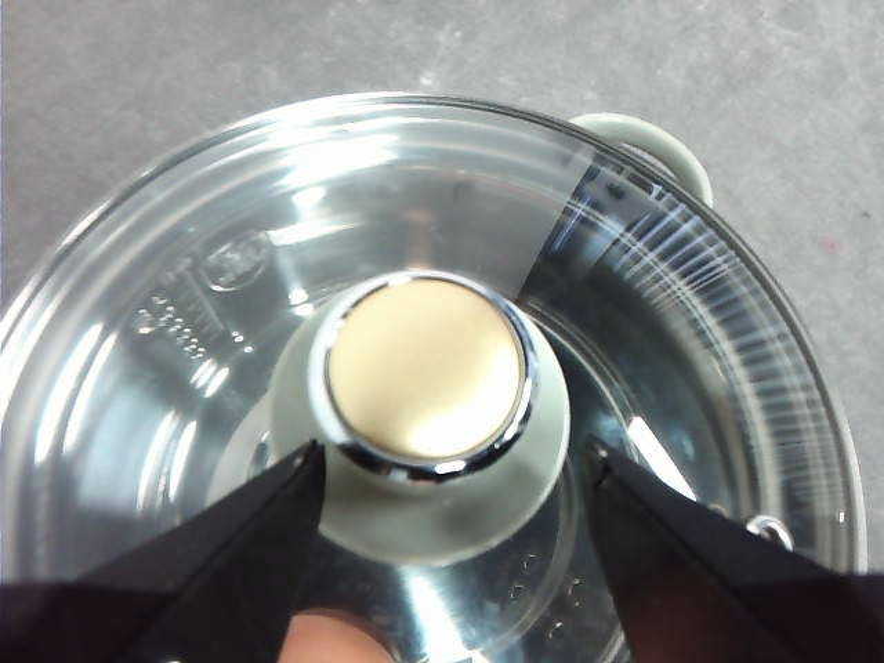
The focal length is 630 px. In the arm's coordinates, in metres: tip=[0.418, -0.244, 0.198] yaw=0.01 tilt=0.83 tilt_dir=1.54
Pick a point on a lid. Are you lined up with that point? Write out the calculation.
Lid: at (663, 318)
Spot straight below the gripper: (452, 459)
Error right in the picture ≈ 0.077 m
Error up in the picture ≈ 0.067 m
Picture right, in the arm's axes = (cos(yaw), sin(yaw)) = (cos(0.01), sin(0.01)) = (1.000, 0.010)
Picture up, in the arm's axes = (-sin(yaw), cos(yaw)) = (-0.010, 1.000)
Move = error right × picture right + error up × picture up = 0.077 × (1.000, 0.010) + 0.067 × (-0.010, 1.000) = (0.076, 0.068) m
New position = tip + move = (0.418, -0.244) + (0.076, 0.068) = (0.494, -0.176) m
Length of the move = √(0.076² + 0.068²) = 0.102 m
Lined up (within 0.02 m)? 0.102 ≥ 0.02, so no
